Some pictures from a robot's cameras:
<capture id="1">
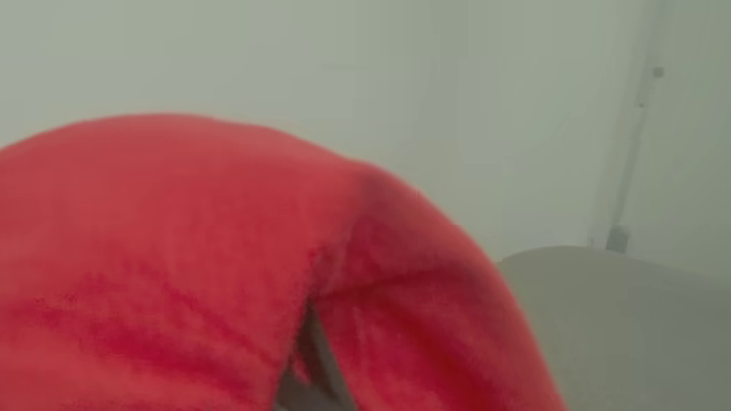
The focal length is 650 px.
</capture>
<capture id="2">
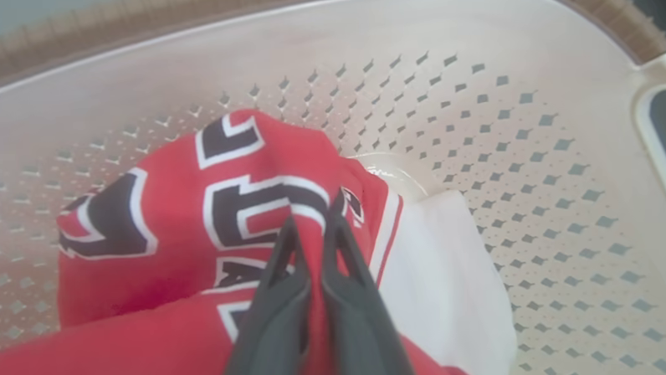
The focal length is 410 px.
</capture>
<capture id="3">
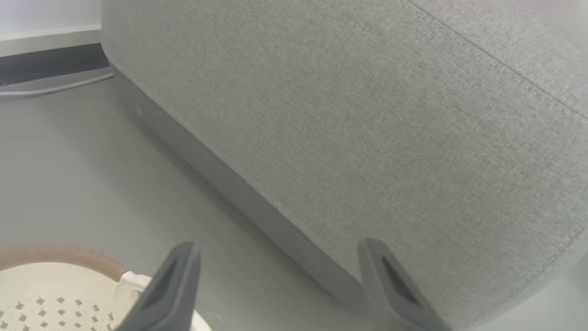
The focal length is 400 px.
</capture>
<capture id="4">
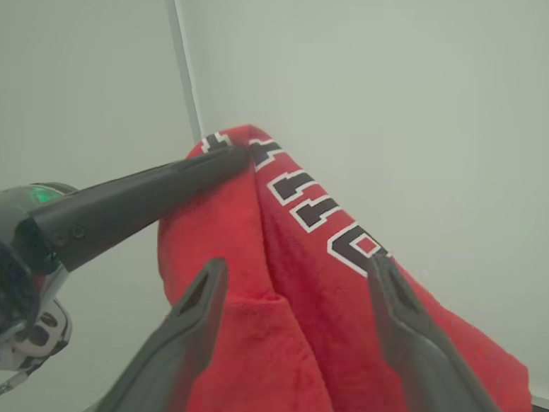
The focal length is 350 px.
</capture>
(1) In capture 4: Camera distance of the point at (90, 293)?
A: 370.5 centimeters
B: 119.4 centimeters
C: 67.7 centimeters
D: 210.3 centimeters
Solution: C: 67.7 centimeters
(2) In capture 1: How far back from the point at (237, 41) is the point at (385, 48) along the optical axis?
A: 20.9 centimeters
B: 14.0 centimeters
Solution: B: 14.0 centimeters
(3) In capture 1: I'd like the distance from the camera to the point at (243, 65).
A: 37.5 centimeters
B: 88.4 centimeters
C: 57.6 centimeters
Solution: C: 57.6 centimeters
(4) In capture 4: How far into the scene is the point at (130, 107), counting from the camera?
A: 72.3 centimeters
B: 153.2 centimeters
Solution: A: 72.3 centimeters
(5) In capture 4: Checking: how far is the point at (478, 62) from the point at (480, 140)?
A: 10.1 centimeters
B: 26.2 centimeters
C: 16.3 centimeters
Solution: A: 10.1 centimeters
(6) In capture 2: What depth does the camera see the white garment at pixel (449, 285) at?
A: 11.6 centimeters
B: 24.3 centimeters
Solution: B: 24.3 centimeters
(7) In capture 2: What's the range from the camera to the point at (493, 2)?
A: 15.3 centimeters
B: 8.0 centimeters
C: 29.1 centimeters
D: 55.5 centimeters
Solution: A: 15.3 centimeters
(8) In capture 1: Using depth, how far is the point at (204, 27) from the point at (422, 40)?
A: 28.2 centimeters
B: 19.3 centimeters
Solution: A: 28.2 centimeters
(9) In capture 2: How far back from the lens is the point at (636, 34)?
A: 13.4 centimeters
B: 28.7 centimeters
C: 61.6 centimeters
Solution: A: 13.4 centimeters
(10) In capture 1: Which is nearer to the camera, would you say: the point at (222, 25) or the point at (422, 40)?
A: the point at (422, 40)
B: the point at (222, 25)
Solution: B: the point at (222, 25)
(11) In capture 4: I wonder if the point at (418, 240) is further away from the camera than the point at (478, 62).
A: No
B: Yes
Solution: B: Yes
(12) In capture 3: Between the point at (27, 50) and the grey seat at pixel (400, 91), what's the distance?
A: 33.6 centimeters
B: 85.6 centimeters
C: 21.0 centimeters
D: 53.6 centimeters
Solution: D: 53.6 centimeters
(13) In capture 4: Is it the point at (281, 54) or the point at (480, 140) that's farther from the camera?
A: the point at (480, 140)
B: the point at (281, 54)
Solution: B: the point at (281, 54)
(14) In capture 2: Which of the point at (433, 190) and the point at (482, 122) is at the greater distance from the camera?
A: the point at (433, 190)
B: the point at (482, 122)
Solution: A: the point at (433, 190)
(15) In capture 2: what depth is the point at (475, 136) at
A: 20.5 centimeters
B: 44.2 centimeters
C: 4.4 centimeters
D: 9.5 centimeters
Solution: A: 20.5 centimeters
